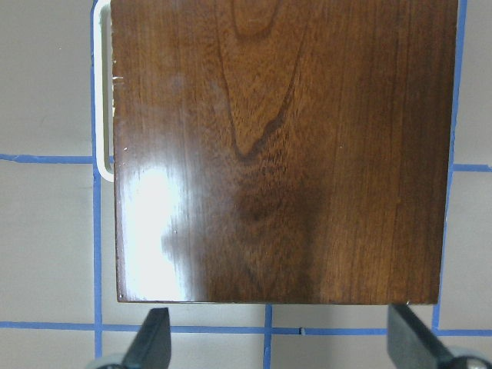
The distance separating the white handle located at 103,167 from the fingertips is 0.234m.
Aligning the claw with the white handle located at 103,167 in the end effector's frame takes 0.147m left and 0.055m up.
